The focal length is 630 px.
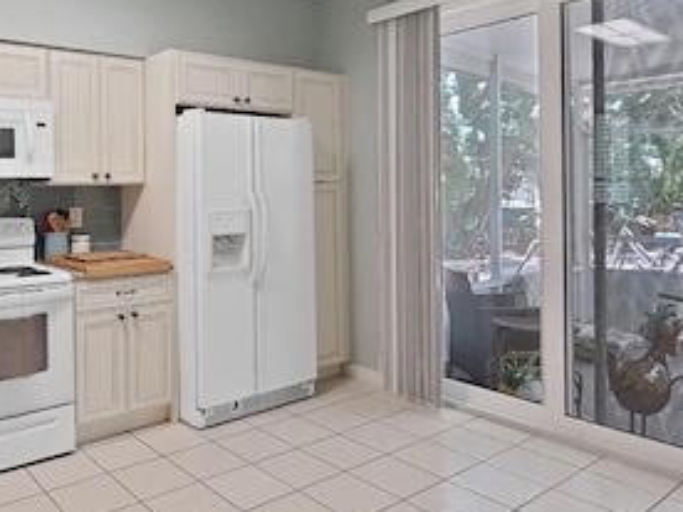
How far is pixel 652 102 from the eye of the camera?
3386 millimetres

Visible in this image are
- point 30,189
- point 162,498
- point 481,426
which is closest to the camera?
point 162,498

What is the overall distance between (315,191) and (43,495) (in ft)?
7.94

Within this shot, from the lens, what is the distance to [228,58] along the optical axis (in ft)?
12.5

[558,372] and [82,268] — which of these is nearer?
[82,268]

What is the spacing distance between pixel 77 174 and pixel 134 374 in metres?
1.12

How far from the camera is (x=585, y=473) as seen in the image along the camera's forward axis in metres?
3.37

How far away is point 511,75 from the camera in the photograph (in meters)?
3.80

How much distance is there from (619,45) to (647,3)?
0.68 feet

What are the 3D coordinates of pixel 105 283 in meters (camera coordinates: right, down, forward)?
(-1.23, 0.14, 3.11)

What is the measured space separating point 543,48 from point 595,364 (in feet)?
5.31

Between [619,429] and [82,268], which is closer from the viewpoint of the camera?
[82,268]

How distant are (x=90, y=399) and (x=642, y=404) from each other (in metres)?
2.66

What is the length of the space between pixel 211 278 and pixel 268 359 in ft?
2.07

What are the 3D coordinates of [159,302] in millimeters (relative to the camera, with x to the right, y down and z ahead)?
(-1012, 254, 3368)

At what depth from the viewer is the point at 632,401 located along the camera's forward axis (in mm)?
3598

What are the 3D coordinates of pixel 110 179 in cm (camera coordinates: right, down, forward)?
(-130, -43, 333)

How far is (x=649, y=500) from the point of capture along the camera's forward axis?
3.17m

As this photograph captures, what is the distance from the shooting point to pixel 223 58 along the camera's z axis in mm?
3695

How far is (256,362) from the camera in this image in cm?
366

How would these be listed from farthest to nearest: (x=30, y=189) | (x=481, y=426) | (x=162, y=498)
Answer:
(x=481, y=426) → (x=30, y=189) → (x=162, y=498)

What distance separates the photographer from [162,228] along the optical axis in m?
3.43
